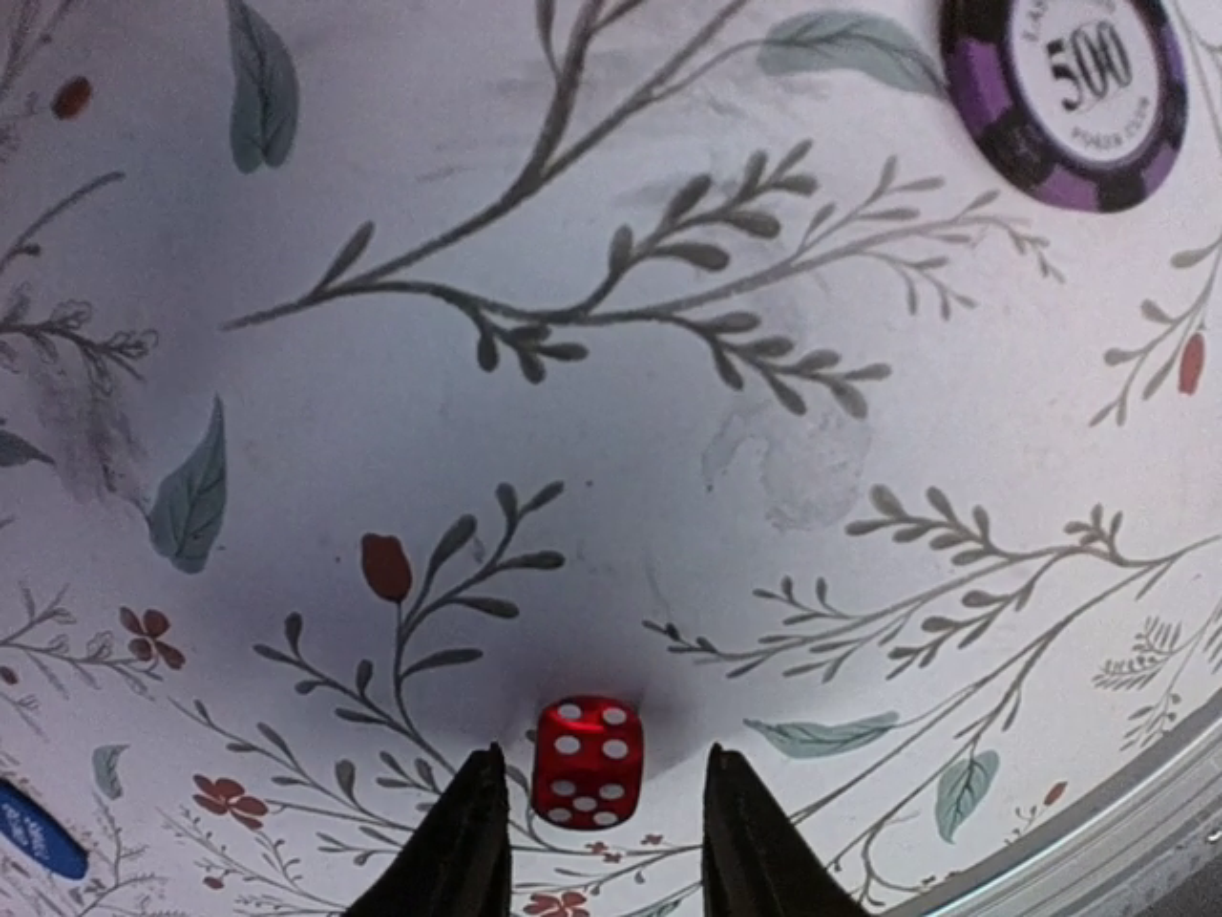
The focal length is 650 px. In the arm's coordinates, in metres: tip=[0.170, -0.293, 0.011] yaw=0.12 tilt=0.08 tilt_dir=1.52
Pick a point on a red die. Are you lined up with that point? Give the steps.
Red die: pixel (592, 740)
Spot straight below the gripper: (606, 778)
Error right in the picture ~ -0.002 m
Error up in the picture ~ 0.012 m
Picture right, in the arm's axes = (cos(yaw), sin(yaw)) = (cos(0.12), sin(0.12)) = (0.993, 0.120)
Picture up, in the arm's axes = (-sin(yaw), cos(yaw)) = (-0.120, 0.993)
Move = error right * picture right + error up * picture up = -0.002 * (0.993, 0.120) + 0.012 * (-0.120, 0.993) = (-0.003, 0.012) m
New position = tip + move = (0.170, -0.293) + (-0.003, 0.012) = (0.167, -0.281) m
Distance to move = sqrt((-0.003)**2 + 0.012**2) = 0.012 m
Lined up (within 0.02 m)? 0.012 < 0.02, so yes
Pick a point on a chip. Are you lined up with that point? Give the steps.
Chip: pixel (1066, 86)
Spot straight below the gripper: (606, 778)
Error right in the picture ~ 0.058 m
Error up in the picture ~ 0.103 m
Picture right, in the arm's axes = (cos(yaw), sin(yaw)) = (cos(0.12), sin(0.12)) = (0.993, 0.120)
Picture up, in the arm's axes = (-sin(yaw), cos(yaw)) = (-0.120, 0.993)
Move = error right * picture right + error up * picture up = 0.058 * (0.993, 0.120) + 0.103 * (-0.120, 0.993) = (0.045, 0.109) m
New position = tip + move = (0.170, -0.293) + (0.045, 0.109) = (0.215, -0.184) m
Distance to move = sqrt(0.045**2 + 0.109**2) = 0.118 m
Lined up (within 0.02 m)? 0.118 >= 0.02, so no
